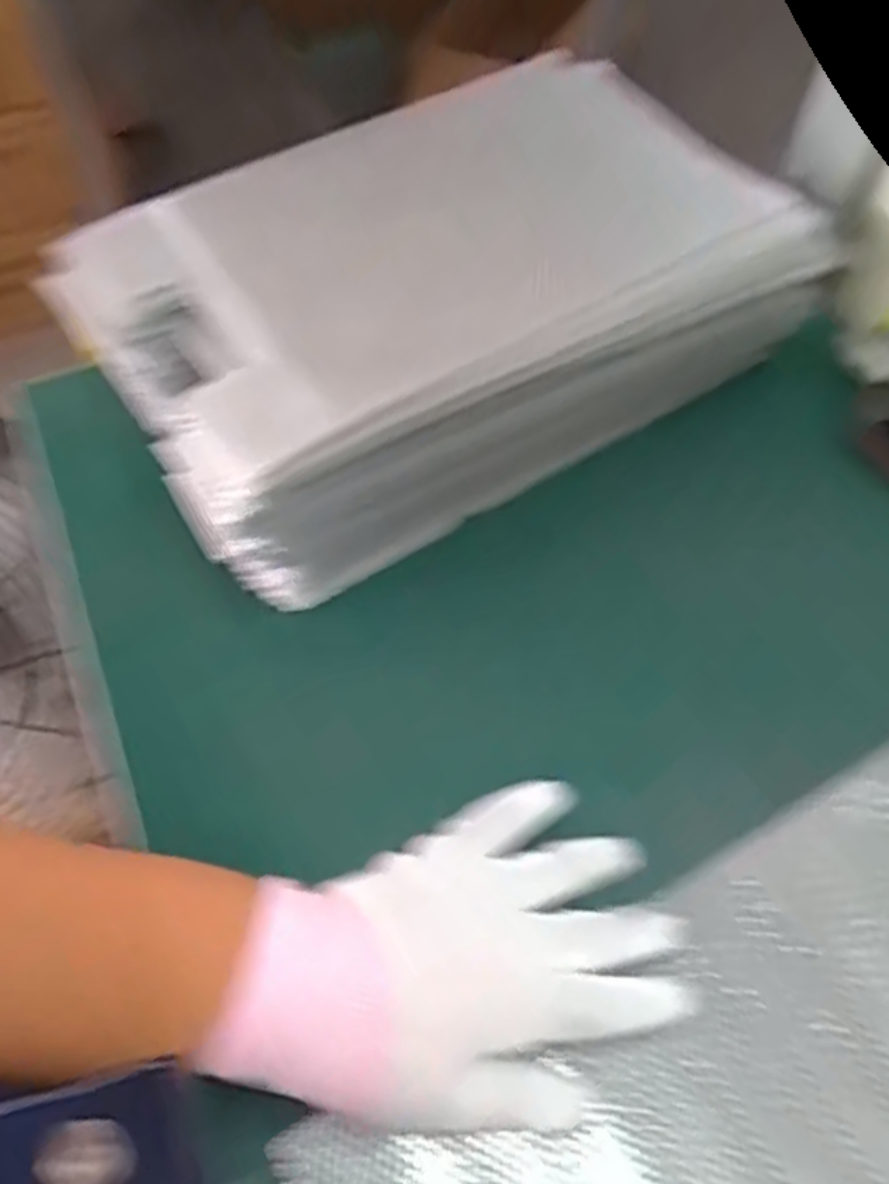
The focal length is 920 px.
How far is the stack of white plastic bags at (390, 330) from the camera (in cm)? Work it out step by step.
Edge pixels: (186, 527), (801, 192)
Real size ≈ 40.5 cm
Size in pixels = √((801 - 186)² + (527 - 192)²) = 700 px
Distance from the camera = focal length · real size / size in pixels = 920 · 40.5 / 700 = 53.2 cm
